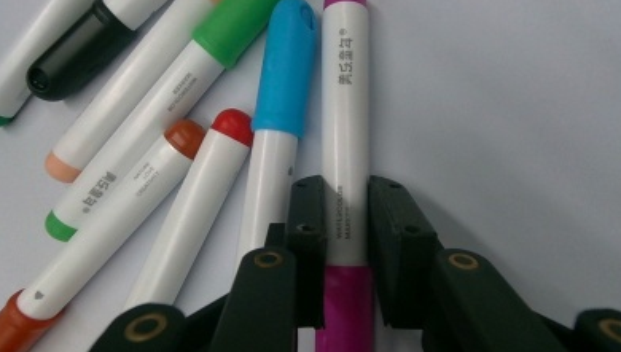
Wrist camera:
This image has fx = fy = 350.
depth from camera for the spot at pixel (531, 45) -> I'd estimate 10.8 cm.
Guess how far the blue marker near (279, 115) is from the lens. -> I'd say 11.0 cm.
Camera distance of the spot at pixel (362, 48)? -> About 10.5 cm from the camera.
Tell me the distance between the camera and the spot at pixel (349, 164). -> The camera is 9.0 cm from the spot at pixel (349, 164).
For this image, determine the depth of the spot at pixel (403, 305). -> It's about 7.3 cm away.
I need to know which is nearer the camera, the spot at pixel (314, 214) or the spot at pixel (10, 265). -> Closer: the spot at pixel (314, 214)
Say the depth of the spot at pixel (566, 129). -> Around 10.2 cm.
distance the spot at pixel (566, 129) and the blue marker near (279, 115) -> Estimated: 8.6 cm.
